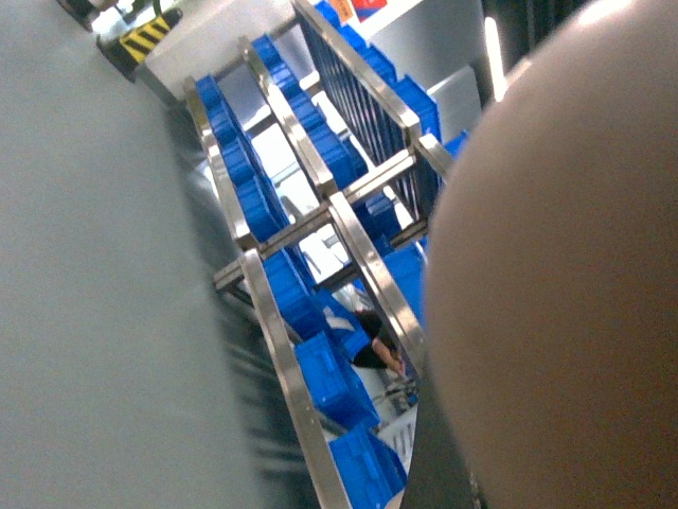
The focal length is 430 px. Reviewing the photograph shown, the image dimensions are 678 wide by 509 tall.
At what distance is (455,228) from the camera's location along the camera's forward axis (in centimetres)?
6.6

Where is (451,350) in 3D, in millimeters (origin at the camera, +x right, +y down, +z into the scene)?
(16, 13, 66)

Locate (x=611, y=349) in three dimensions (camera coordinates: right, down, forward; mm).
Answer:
(30, 10, 49)

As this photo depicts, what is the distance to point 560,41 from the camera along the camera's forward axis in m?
0.061

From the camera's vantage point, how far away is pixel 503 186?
6.0 centimetres

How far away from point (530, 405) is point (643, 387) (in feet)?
0.043

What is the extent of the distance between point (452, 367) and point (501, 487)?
1.8cm

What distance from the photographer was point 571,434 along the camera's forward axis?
52 mm

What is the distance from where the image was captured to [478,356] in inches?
2.43

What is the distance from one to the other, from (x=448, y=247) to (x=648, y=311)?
0.090ft

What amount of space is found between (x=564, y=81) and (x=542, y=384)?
40 millimetres

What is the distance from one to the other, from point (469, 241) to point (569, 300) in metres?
0.017

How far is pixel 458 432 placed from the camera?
0.069 meters

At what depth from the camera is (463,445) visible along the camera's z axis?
0.227 ft

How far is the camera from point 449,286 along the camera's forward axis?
2.60 inches

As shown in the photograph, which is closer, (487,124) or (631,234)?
(631,234)

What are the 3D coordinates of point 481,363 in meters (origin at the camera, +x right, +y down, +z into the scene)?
(0.019, 0.014, 0.062)

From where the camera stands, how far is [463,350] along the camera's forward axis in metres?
0.064

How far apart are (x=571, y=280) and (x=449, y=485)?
50mm
